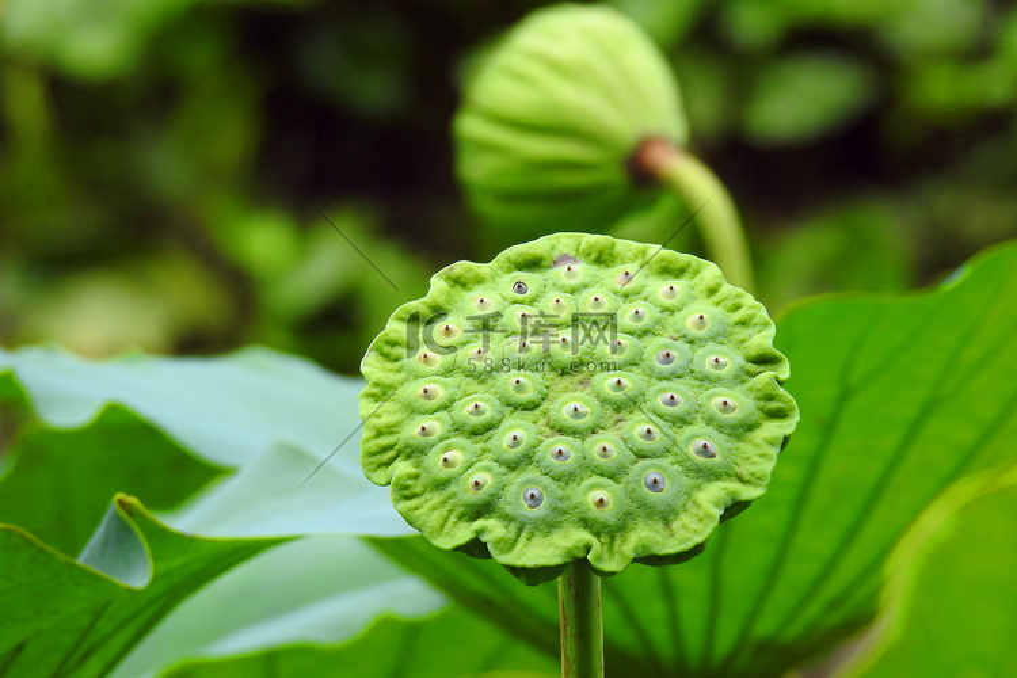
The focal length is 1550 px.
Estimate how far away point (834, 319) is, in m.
0.508
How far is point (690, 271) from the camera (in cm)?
40.8
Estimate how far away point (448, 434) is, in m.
0.385
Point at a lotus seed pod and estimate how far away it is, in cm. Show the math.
Pixel: (575, 404)
Opposite edges: (364, 425), (783, 388)
Size in pixels = sqrt((783 - 364)^2 + (425 - 388)^2) = 421 px
True size ≈ 10.5 cm
Distance from the camera = focal length * true size / size in pixels = 1550 * 10.5 / 421 = 38.7 cm
